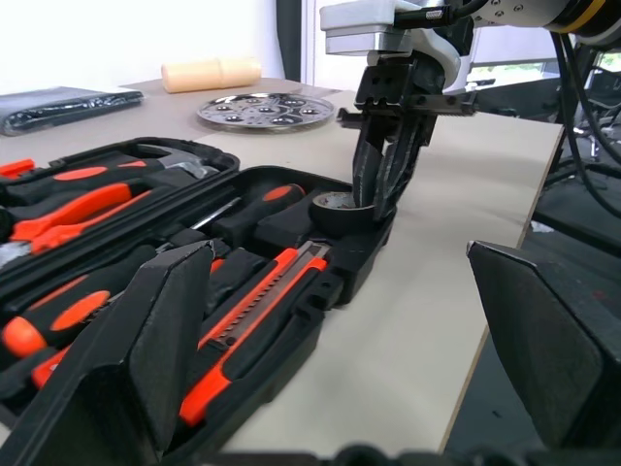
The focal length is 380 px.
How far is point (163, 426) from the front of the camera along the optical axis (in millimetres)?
69

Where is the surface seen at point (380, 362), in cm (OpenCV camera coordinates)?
(3.4, 6.1, 18.3)

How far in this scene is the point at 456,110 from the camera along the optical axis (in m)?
0.231

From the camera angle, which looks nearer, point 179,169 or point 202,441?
point 202,441

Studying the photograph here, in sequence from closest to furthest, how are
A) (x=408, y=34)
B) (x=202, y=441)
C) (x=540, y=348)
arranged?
(x=540, y=348) → (x=202, y=441) → (x=408, y=34)

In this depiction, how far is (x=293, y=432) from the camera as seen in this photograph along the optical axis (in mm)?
153

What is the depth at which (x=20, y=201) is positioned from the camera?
268 mm

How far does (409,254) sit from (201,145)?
0.722 ft

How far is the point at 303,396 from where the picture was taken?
16.7 centimetres

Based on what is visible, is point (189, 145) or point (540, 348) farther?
point (189, 145)

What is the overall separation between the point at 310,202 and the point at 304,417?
161 millimetres

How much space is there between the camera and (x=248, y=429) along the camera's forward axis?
6.05 inches

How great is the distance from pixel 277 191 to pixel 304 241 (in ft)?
0.204

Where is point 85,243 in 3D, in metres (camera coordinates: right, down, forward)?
(-0.130, 0.004, 0.222)

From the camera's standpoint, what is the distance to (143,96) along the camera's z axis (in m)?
0.599

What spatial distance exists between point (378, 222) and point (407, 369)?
10.2cm

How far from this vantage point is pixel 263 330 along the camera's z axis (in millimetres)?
177

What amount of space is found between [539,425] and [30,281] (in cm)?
22.3

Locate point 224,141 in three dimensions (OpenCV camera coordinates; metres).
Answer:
(-0.100, -0.113, 0.457)

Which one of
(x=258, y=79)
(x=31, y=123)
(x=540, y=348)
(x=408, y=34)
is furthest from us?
(x=258, y=79)

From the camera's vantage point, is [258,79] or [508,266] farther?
[258,79]

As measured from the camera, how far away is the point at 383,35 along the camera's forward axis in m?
0.209

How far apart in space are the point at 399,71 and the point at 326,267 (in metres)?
0.134
